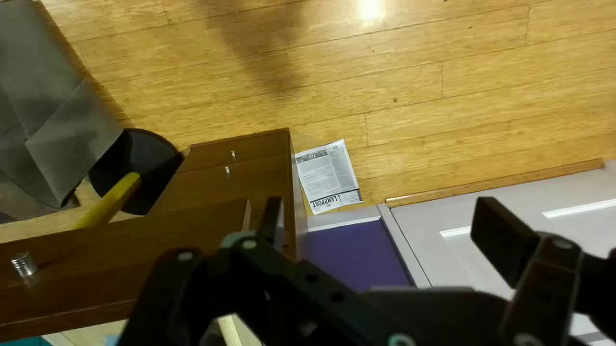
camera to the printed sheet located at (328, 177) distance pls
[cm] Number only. 142.4
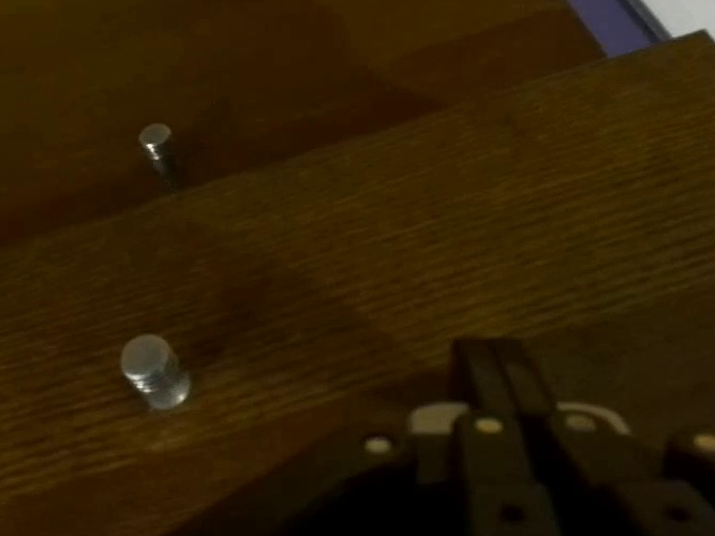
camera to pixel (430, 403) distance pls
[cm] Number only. 18.2
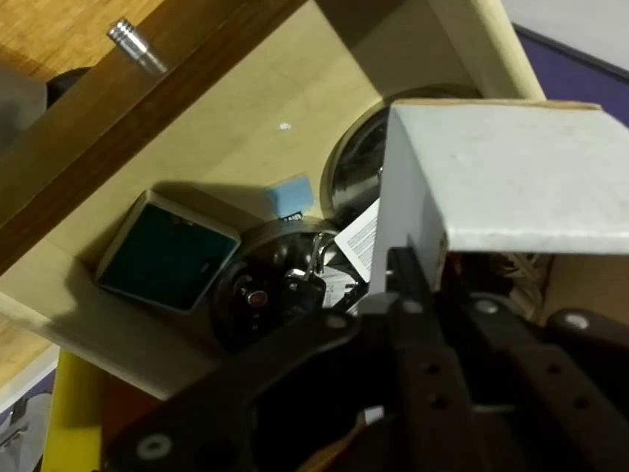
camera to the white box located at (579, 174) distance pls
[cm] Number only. 15.4
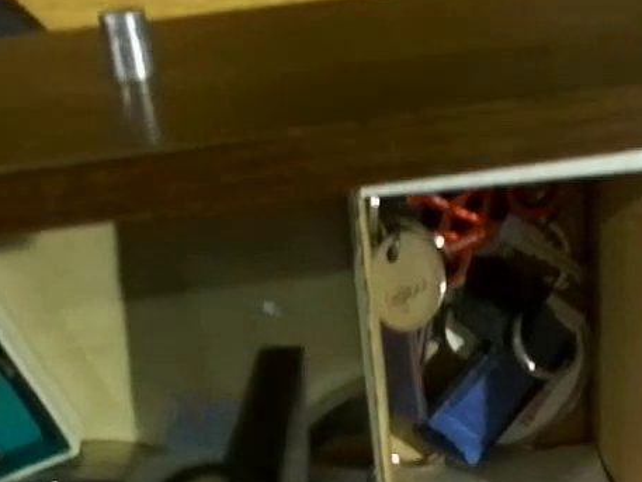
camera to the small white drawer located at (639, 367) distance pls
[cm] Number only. 31.6
